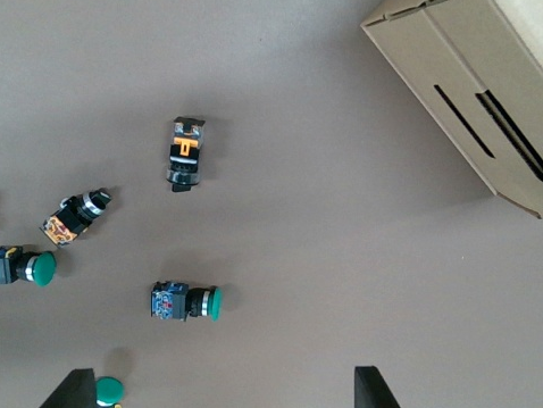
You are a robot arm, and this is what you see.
**What is the distance between the camera and point (354, 205) (centimetres)? Number only.**
49.9

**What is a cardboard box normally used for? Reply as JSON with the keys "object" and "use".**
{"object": "cardboard box", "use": "storing, packing or carrying things"}

**the depth at the green-capped push buttons at (184, 300) (centimetres)? Number only.**
49.7

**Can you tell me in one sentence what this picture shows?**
Seen from above, a few small black parts, some with green round caps, lie scattered on a plain grey surface, with a slotted cardboard box in the upper right corner and dark gripper fingers at the bottom edge.

**does the camera sit more than 99 cm from point (158, 153)
Reply YES or NO.**
NO

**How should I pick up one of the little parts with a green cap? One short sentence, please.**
Grip it gently by the sides of its dark body, without pressing on the green cap.

